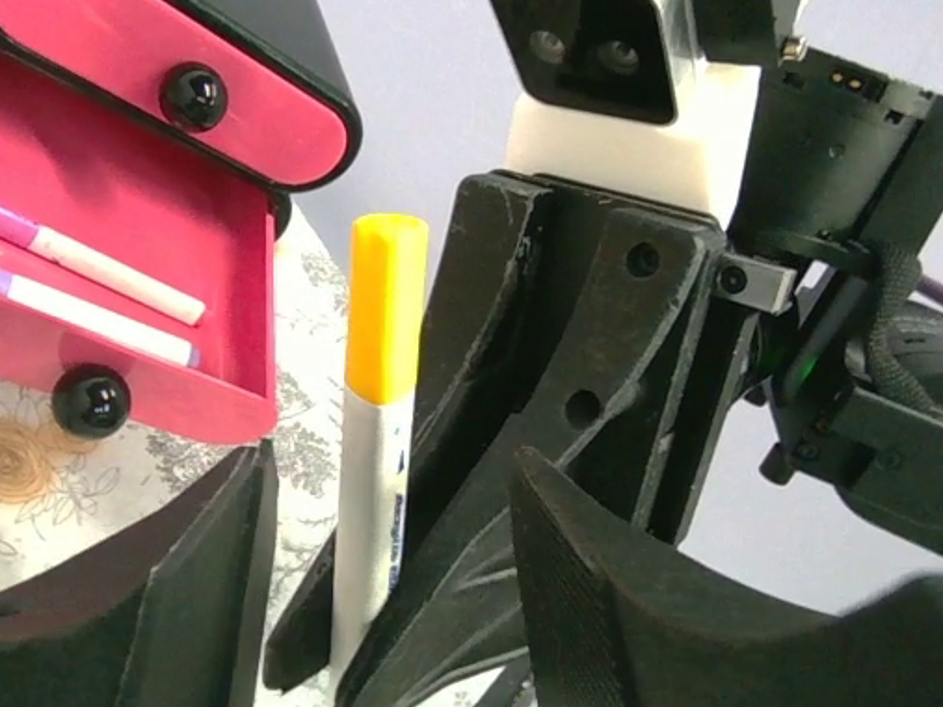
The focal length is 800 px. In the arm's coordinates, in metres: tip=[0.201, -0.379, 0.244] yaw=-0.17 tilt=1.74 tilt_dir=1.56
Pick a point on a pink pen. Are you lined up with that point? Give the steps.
Pink pen: at (38, 239)
Going straight down, the gripper lands at: (388, 455)
Error right in the image ~ -0.068 m
Error up in the image ~ 0.201 m
Image right, in the arm's axes = (cos(yaw), sin(yaw)) = (cos(-0.17), sin(-0.17)) = (0.986, -0.169)
Image up, in the arm's axes = (-sin(yaw), cos(yaw)) = (0.169, 0.986)
Move = error right * image right + error up * image up = -0.068 * (0.986, -0.169) + 0.201 * (0.169, 0.986) = (-0.033, 0.210) m
Target = tip + move = (0.201, -0.379) + (-0.033, 0.210) = (0.168, -0.169) m
Length of the move = sqrt((-0.033)**2 + 0.210**2) = 0.213 m
Lined up (within 0.02 m)? 0.213 >= 0.02, so no
